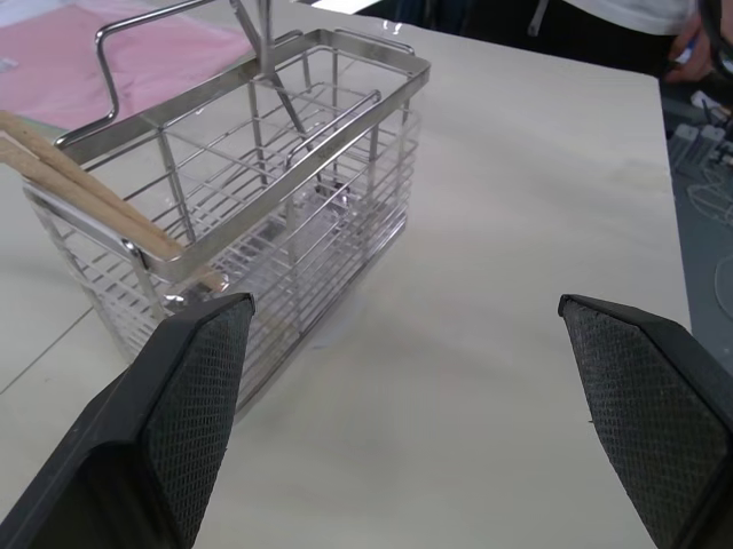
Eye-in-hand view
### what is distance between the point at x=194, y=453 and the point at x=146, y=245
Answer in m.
About 0.137 m.

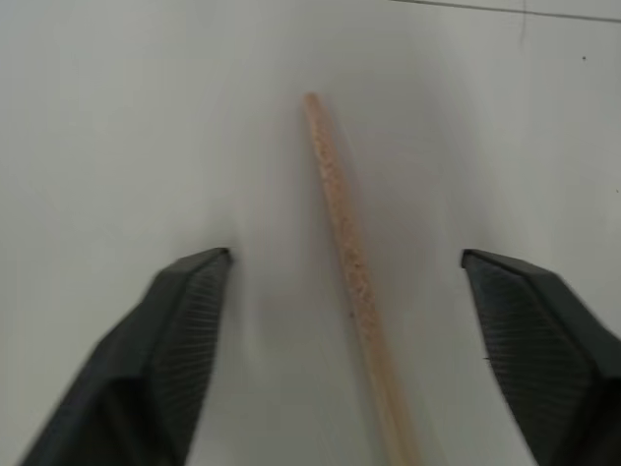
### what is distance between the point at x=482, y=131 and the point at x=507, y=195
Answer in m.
About 0.023 m.

